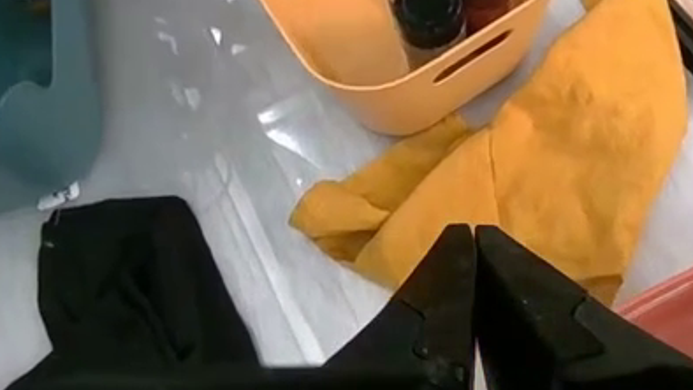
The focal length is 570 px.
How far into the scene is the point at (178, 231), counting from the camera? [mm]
437 mm
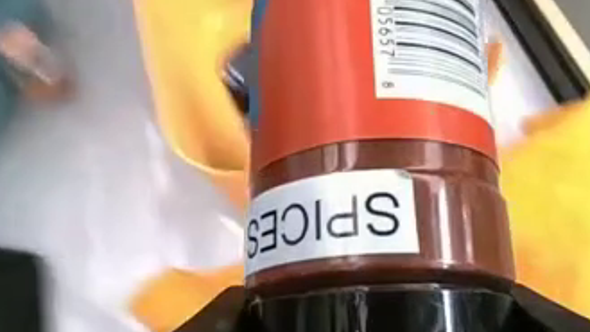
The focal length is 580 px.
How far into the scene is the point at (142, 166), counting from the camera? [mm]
458 mm
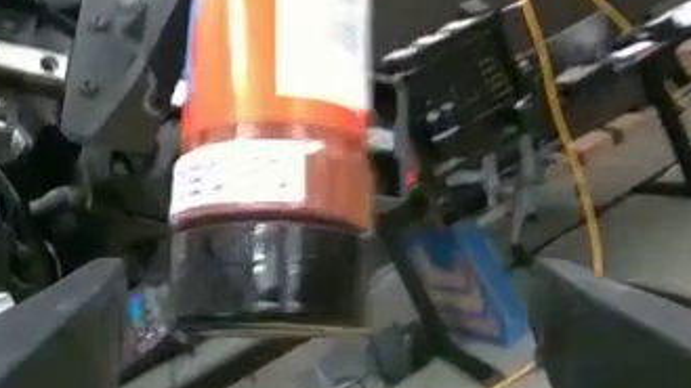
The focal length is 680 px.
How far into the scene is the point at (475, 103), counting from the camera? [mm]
2419 mm
